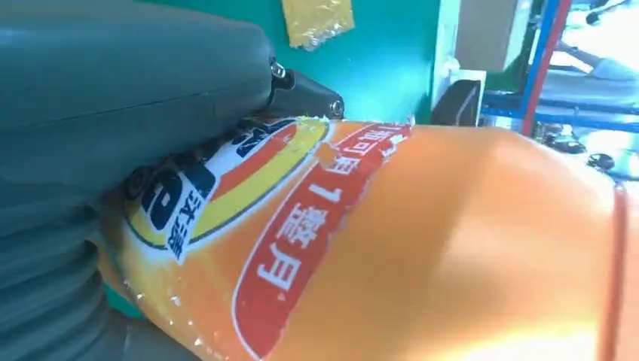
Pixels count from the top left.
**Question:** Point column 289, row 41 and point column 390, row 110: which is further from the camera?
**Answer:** point column 390, row 110

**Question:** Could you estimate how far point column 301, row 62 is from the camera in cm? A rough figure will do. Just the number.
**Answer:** 36

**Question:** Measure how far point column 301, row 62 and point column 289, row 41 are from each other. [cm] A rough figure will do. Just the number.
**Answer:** 3

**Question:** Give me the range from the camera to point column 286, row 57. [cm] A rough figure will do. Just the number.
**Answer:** 34

